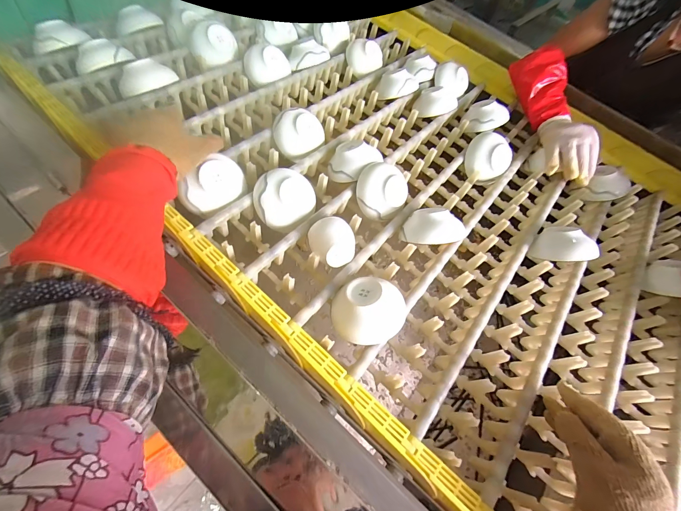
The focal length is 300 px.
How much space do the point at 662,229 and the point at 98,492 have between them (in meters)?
1.05

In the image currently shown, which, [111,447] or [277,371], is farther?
[277,371]

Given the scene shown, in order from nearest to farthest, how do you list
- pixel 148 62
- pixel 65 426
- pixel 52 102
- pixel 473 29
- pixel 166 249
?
pixel 65 426 < pixel 166 249 < pixel 52 102 < pixel 148 62 < pixel 473 29

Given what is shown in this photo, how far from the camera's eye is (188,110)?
64.5cm

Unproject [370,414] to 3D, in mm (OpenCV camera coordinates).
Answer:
(37, 196, 364)

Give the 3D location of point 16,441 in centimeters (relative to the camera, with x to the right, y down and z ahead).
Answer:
(-15.1, 8.7, 13.8)

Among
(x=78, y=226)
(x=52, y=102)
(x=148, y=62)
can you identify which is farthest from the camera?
(x=148, y=62)

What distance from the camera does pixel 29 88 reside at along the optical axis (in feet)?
1.56

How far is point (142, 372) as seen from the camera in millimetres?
196

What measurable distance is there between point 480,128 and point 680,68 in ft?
1.32

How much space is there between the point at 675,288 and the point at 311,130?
738mm

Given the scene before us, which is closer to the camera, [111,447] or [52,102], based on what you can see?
[111,447]

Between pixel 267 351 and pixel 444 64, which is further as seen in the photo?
pixel 444 64

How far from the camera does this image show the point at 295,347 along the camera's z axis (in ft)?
1.26

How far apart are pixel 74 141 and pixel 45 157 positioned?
4.8 centimetres

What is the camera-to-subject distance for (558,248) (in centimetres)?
54.0

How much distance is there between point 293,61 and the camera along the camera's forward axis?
70.5cm

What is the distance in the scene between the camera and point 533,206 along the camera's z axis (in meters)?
0.67

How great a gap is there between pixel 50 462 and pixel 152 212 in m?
0.23

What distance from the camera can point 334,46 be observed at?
0.77 meters

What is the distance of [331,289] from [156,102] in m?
0.50

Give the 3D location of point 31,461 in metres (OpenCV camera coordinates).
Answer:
(-0.140, 0.094, 0.135)

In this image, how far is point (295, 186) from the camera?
1.703 feet
